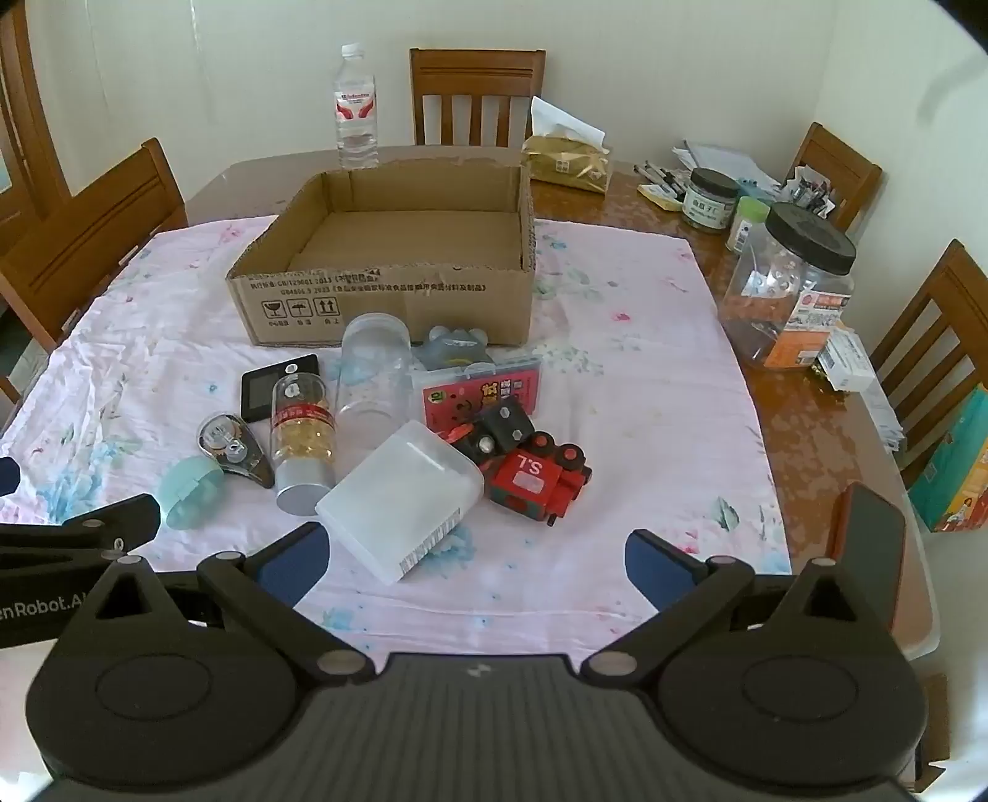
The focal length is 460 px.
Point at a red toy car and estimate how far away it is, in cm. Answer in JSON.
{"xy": [540, 477], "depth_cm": 27.4}
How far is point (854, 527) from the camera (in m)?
0.26
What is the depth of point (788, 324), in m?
0.33
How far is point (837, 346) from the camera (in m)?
0.35
